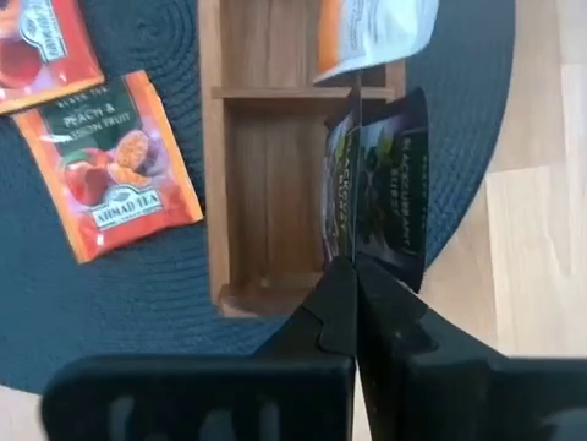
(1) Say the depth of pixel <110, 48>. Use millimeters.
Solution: 195 millimeters
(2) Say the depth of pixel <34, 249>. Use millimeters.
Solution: 199 millimeters
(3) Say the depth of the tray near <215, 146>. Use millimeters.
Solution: 153 millimeters
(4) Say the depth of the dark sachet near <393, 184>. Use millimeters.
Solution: 133 millimeters
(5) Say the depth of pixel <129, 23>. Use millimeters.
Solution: 194 millimeters
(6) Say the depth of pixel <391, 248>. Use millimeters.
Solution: 134 millimeters
